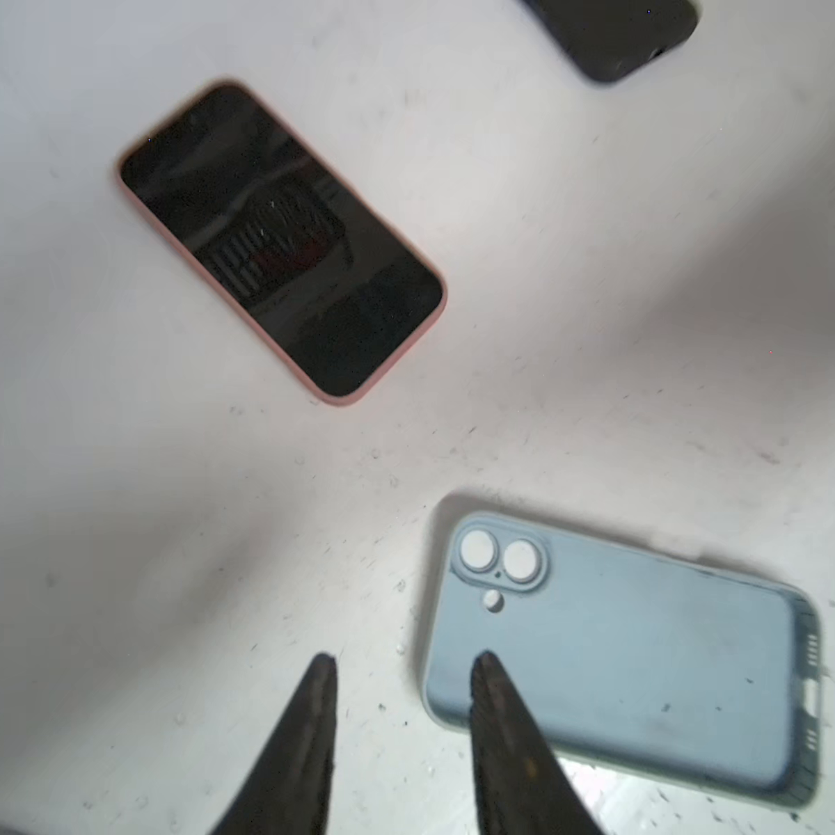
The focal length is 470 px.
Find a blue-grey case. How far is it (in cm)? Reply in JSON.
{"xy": [657, 656], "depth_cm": 18.4}
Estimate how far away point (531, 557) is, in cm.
19.1
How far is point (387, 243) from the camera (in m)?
0.207
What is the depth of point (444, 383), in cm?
20.5
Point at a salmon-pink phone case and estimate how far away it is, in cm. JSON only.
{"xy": [221, 82], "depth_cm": 22.0}
